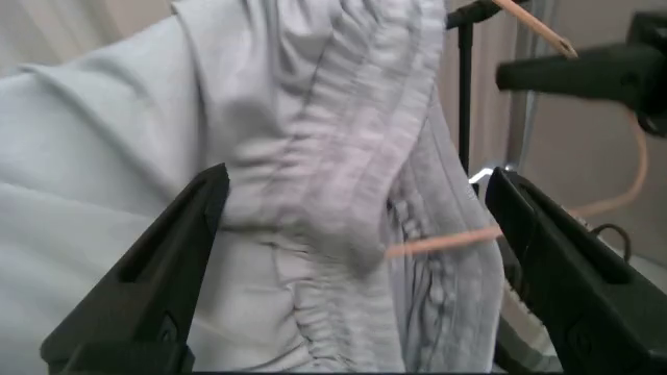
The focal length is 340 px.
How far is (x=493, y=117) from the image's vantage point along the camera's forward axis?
1.797 metres

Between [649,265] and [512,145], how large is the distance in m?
0.780

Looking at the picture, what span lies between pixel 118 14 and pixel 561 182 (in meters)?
1.793

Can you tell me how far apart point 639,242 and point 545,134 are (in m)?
0.563

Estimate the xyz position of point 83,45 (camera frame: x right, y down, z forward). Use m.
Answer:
(-0.621, -0.366, 0.827)

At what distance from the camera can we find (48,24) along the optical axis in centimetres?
78.3

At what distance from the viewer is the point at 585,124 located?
136.5 cm

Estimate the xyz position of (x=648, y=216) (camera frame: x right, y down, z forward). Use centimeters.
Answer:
(121.9, 9.8, 126.5)

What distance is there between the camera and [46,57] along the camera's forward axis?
2.650ft

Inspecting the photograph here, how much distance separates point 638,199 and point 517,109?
66.0 cm

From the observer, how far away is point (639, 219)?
1301mm

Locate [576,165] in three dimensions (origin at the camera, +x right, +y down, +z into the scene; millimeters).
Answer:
(1073, -111, 1446)

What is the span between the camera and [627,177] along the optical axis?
129.5 cm

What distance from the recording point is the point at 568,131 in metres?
1.434

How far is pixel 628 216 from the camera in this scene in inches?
52.35

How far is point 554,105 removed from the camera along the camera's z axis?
1.441 metres
